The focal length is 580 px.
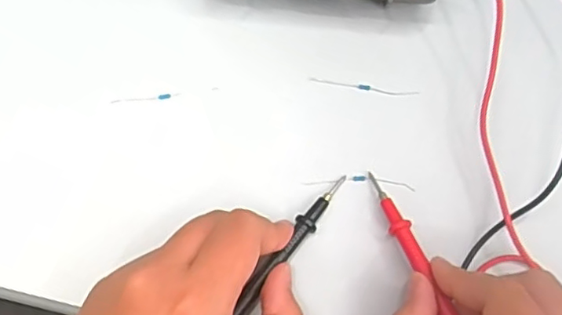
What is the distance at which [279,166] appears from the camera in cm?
29.9

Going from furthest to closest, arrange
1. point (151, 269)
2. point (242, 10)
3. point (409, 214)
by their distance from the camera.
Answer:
point (242, 10) > point (409, 214) > point (151, 269)

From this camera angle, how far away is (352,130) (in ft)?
0.996

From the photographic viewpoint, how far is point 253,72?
313 millimetres

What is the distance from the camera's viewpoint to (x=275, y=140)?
303 millimetres

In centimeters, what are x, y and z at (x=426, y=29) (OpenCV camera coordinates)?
(7.9, -7.0, 31.7)

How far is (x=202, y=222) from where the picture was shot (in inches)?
9.68

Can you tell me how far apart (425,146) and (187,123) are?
123 millimetres

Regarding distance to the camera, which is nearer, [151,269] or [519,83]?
[151,269]

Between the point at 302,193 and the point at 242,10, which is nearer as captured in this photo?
the point at 302,193

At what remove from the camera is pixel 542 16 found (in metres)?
0.312

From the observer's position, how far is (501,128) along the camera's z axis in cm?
30.7

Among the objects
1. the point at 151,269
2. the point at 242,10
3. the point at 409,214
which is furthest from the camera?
the point at 242,10

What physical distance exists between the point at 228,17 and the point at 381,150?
11.2 cm

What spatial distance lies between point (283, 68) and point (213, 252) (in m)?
0.122

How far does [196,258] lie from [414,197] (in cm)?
11.8

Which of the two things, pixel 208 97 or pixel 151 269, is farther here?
pixel 208 97

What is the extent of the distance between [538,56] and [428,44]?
0.057 metres

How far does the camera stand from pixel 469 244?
0.930 feet

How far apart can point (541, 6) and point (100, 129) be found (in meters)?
0.244

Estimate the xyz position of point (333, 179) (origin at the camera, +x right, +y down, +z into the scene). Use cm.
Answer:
(2.7, 1.1, 29.6)

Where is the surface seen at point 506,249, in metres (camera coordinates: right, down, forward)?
(0.108, 0.044, 0.281)

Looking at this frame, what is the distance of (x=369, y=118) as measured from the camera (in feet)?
0.999
